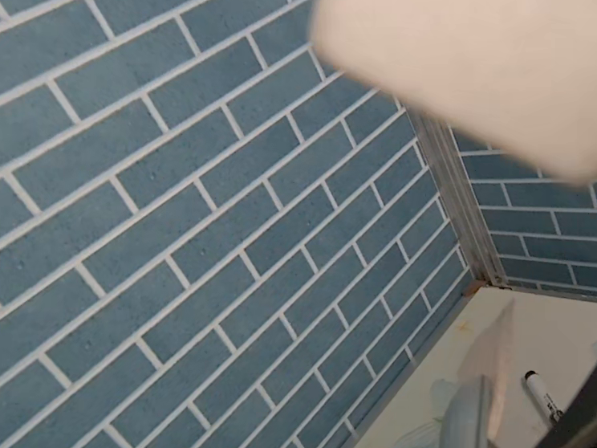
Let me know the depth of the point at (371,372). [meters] 0.694
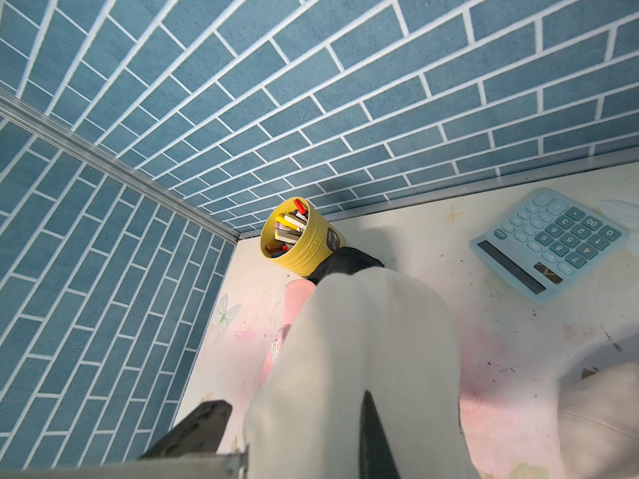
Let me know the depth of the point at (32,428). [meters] 0.587
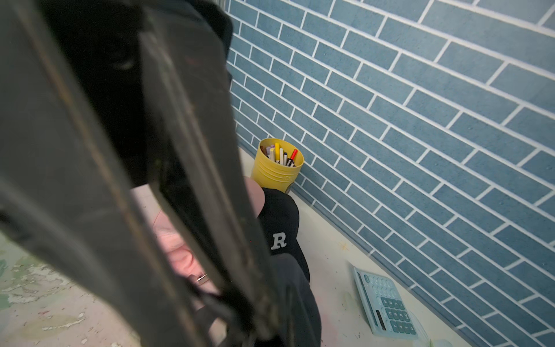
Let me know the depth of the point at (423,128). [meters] 0.423
